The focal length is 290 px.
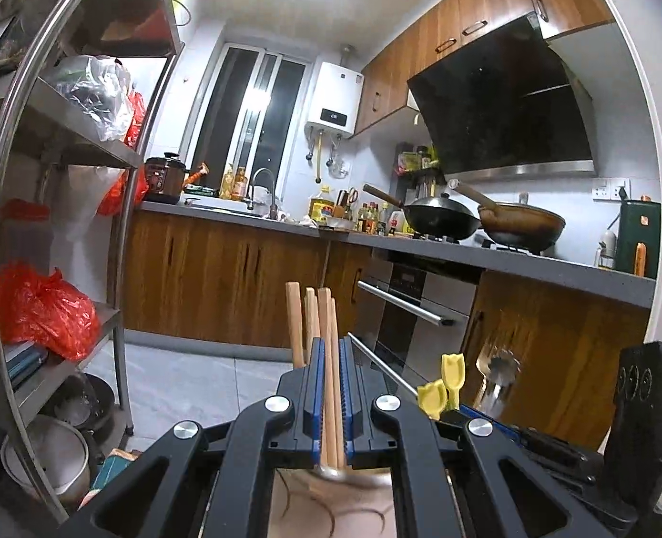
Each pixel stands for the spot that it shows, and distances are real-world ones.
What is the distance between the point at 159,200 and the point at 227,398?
1085 millimetres

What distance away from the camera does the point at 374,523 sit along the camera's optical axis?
9.1cm

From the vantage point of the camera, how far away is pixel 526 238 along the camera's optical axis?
2.380ft

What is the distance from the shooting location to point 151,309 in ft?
4.351

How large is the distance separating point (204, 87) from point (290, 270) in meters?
1.571

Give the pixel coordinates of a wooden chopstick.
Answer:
(330, 392)

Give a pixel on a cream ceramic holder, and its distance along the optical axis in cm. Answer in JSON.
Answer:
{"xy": [332, 525], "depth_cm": 9.0}

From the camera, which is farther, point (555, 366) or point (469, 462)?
point (555, 366)

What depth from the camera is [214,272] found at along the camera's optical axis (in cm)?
141.9

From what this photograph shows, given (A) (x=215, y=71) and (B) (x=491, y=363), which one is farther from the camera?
(A) (x=215, y=71)

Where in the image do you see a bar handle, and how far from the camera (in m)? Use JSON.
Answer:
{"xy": [404, 305], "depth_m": 0.803}

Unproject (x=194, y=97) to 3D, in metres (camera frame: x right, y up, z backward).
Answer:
(-0.924, 1.174, -1.598)

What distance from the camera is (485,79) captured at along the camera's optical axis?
0.910 meters

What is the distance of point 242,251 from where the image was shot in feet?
4.765

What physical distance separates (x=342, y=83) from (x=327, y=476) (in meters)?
2.289

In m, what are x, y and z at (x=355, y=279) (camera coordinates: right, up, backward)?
(0.103, -0.046, -1.246)

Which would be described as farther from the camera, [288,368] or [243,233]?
[288,368]

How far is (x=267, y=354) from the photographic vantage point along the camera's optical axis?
1576mm

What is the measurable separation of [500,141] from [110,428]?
179.7 cm

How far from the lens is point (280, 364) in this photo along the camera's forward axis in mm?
1587
